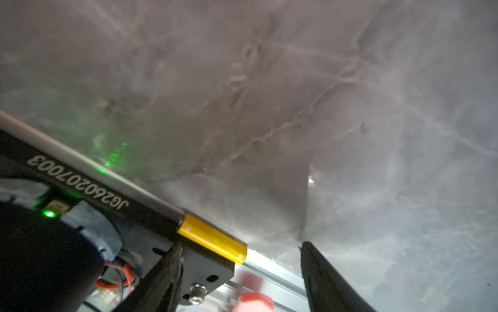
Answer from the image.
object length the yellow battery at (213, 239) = 4 centimetres
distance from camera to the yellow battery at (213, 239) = 10 centimetres
